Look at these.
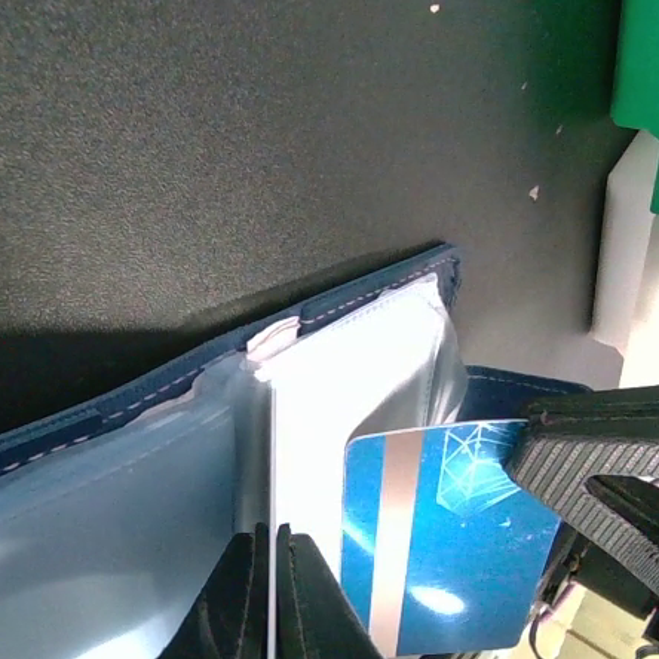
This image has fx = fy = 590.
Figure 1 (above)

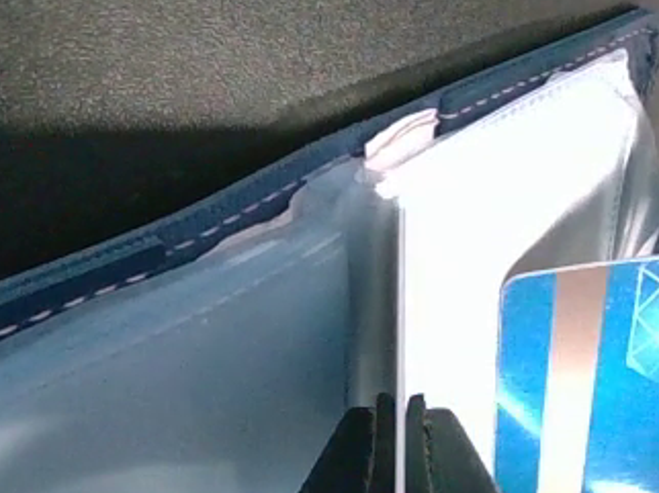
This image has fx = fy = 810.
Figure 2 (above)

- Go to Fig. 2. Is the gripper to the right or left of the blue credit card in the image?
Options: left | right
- left
